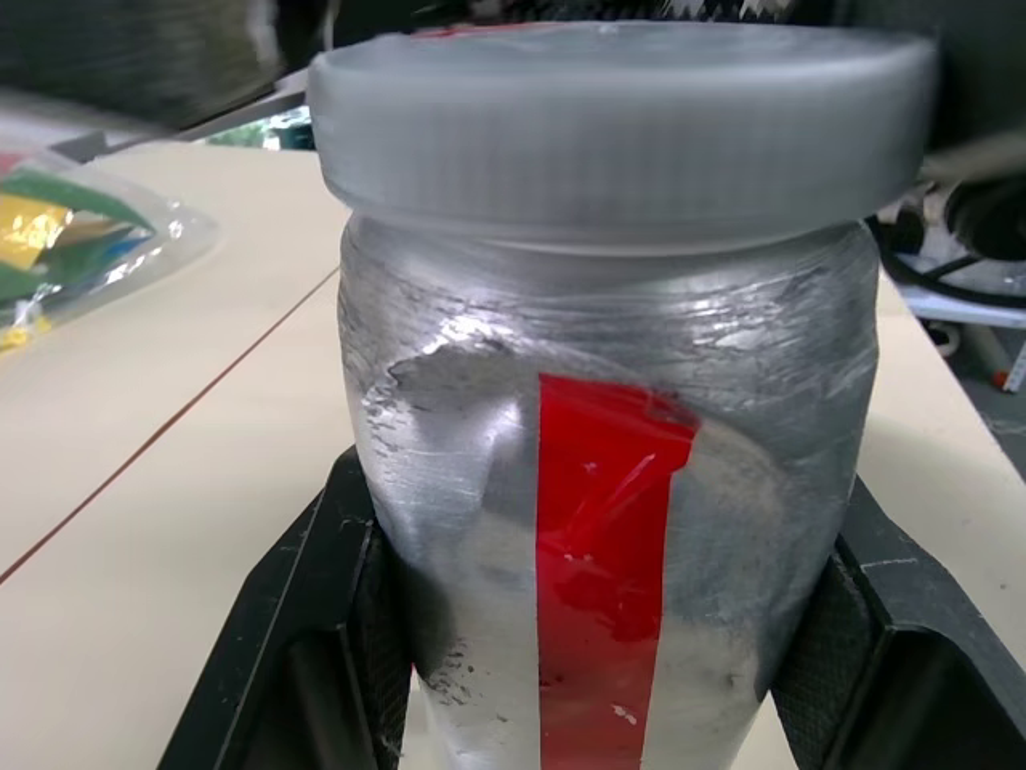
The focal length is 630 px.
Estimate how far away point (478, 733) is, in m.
0.074
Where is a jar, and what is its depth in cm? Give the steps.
Location: (609, 512)
Edges: (348, 396), (869, 396)
Span in the image = 869 - 348 = 521 px
Actual span ≈ 5.0 cm
Distance = focal length * actual span / span in the image = 630 * 5.0 / 521 = 6.0 cm
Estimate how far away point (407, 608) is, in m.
0.070
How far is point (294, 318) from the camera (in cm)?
34.4
